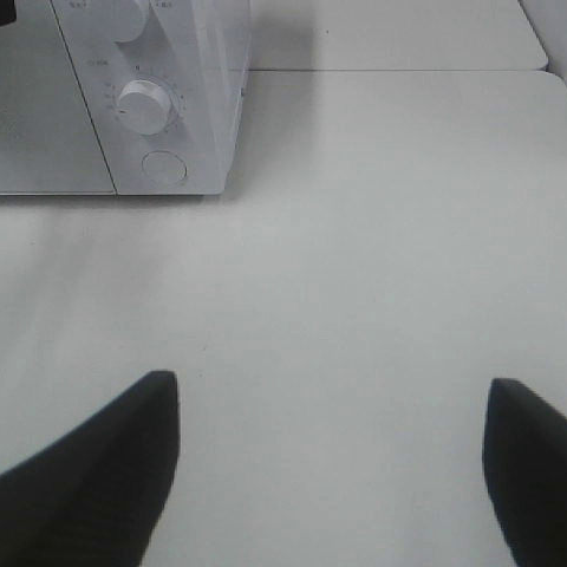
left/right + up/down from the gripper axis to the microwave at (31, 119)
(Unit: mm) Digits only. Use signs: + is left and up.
[228, 11]
